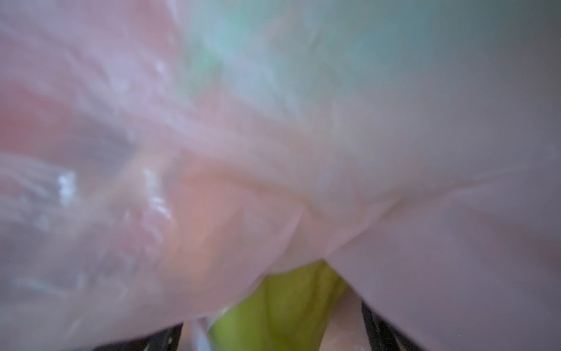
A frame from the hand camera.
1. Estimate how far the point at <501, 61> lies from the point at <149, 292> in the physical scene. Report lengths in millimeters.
approx. 202mm
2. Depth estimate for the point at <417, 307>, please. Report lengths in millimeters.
approx. 86mm
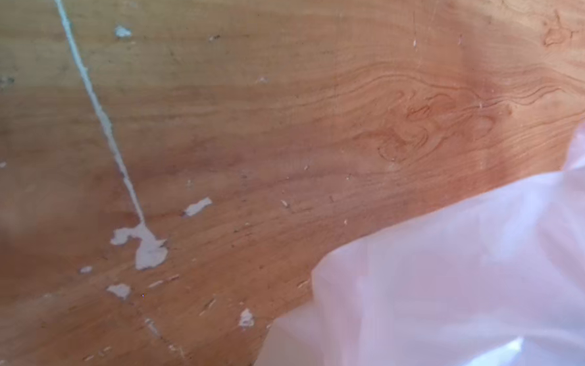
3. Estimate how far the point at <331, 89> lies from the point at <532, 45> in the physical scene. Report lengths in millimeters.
approx. 242mm
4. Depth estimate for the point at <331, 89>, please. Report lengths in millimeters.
approx. 201mm
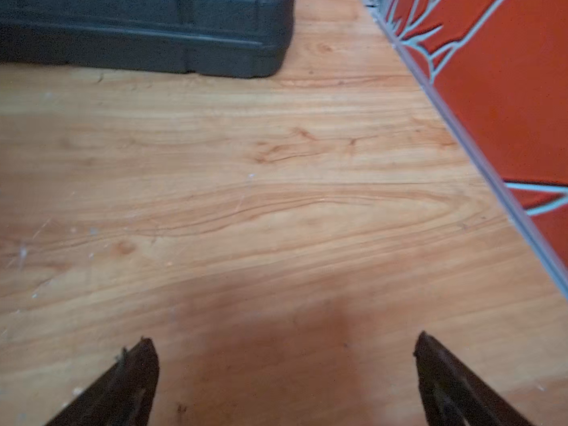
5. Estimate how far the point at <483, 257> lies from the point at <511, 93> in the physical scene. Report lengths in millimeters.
approx. 191mm
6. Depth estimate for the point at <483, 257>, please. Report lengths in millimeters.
approx. 181mm
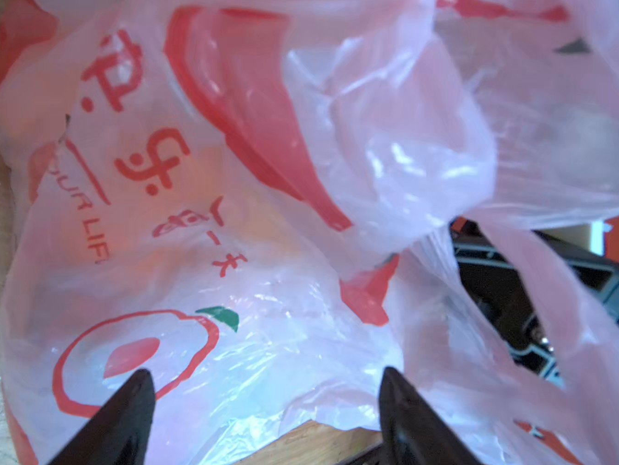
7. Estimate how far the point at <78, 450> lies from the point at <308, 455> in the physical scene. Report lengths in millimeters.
approx. 419mm
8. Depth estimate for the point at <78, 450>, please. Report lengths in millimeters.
approx. 61mm
